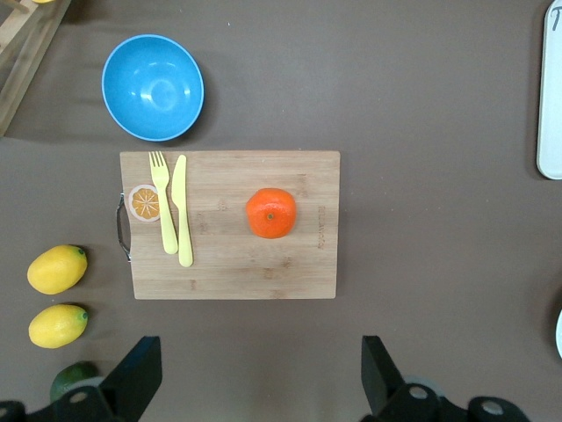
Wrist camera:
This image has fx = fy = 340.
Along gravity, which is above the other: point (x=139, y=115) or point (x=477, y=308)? Point (x=139, y=115).
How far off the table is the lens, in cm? ~52.5 centimeters.
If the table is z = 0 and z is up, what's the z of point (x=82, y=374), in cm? ~3.0 centimeters.
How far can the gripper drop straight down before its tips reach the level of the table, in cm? ~37.6 centimeters.
